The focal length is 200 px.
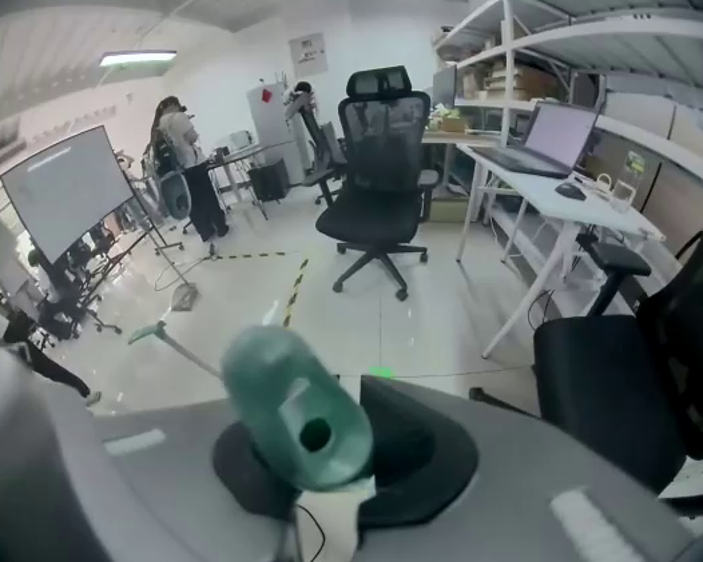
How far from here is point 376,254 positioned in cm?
124.7

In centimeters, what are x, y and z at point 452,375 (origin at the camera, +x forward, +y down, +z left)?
(80.8, 42.9, -45.7)

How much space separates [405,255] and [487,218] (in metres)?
0.879

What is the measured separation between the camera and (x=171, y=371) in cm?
93.9

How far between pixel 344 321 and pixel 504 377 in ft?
2.809

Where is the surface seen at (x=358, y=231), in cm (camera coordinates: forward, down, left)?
(88.8, -22.2, -3.3)

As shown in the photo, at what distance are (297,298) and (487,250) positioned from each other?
56.41 inches

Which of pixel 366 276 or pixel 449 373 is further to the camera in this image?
pixel 366 276

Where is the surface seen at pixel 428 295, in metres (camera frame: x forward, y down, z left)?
(1.150, 0.087, -0.456)

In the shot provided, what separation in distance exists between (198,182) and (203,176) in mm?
80

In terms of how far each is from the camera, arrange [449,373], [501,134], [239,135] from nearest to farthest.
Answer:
1. [449,373]
2. [501,134]
3. [239,135]

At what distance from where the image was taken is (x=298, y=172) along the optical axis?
112.47 inches

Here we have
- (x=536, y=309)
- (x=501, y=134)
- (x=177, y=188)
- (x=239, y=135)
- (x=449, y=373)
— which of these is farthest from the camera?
(x=239, y=135)

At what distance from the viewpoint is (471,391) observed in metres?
0.718

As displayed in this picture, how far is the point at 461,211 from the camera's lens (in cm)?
157.4

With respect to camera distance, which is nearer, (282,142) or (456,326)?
(456,326)

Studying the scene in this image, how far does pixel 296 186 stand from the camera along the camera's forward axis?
2963 mm

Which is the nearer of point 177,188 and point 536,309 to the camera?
point 536,309

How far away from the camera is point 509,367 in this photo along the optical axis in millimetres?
770

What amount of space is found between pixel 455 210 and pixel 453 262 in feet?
1.877

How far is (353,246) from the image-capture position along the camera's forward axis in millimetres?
1417

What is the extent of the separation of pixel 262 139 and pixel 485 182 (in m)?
2.875

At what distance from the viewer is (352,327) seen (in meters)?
1.066
